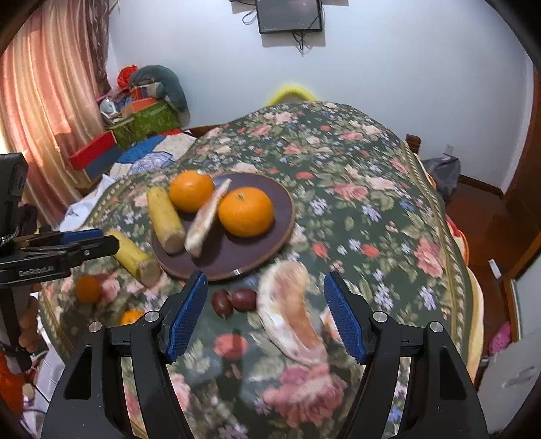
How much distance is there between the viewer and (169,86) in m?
1.250

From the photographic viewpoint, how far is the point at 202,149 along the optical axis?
0.559 m

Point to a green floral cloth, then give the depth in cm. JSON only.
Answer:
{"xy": [372, 209], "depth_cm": 25.6}

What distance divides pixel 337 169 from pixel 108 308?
0.406m

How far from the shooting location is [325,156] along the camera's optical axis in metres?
0.401

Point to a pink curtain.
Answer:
(44,118)

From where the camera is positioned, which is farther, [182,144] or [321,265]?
[182,144]

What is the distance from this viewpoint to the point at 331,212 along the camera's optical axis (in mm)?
262

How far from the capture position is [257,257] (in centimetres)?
21.4

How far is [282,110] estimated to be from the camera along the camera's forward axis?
22.56 inches

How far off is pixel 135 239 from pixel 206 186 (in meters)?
0.135

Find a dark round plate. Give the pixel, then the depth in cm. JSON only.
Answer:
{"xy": [237, 253], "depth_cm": 23.2}

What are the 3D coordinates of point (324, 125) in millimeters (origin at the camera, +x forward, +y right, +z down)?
(518, 167, -274)

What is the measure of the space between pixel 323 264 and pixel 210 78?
1631 mm

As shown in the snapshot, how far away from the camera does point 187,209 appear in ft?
0.893

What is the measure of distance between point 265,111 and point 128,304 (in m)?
0.634

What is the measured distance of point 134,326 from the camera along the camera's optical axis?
0.064 m

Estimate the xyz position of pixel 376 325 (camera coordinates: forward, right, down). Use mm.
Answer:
(66, 44, 40)

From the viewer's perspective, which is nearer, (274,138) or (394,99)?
(274,138)

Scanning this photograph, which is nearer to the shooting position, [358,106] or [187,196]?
[187,196]
